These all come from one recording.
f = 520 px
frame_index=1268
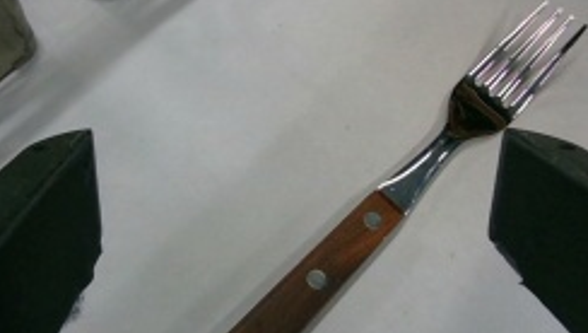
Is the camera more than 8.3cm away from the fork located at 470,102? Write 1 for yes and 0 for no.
1

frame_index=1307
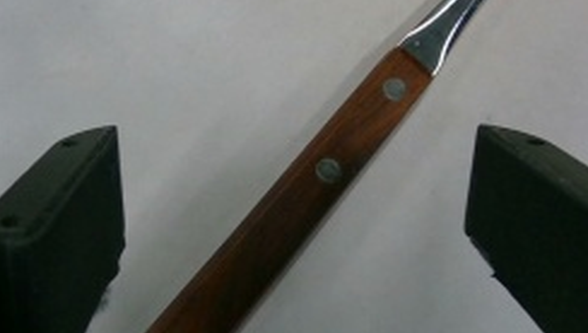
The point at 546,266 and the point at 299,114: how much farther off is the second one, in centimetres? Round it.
6cm.

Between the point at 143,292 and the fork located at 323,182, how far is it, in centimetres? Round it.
5cm.

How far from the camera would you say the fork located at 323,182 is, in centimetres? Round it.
13cm.

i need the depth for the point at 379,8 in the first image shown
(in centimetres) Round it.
22cm.

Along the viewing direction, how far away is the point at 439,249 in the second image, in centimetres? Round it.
14cm.

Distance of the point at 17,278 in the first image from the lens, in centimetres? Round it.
7cm.

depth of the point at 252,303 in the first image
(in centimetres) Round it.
17cm.

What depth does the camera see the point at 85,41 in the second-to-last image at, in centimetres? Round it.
19cm.

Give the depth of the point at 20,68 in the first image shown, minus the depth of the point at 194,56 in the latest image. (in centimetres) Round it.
5cm.

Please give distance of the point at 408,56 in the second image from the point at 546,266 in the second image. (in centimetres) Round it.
7cm.

